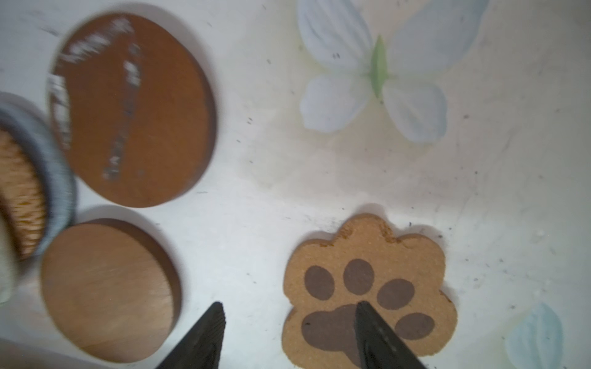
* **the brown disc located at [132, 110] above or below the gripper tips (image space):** above
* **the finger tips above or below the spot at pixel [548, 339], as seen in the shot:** above
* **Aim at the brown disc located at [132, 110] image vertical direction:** up
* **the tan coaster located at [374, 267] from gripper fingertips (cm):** 7.0
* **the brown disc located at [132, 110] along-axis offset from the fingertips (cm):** 7.9
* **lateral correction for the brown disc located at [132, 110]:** left
